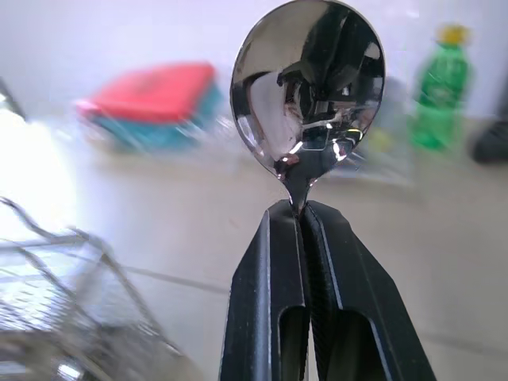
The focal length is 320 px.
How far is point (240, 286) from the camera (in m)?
0.064
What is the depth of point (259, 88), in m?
0.104
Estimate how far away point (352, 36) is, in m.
0.098
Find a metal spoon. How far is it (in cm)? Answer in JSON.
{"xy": [307, 83], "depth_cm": 10.2}
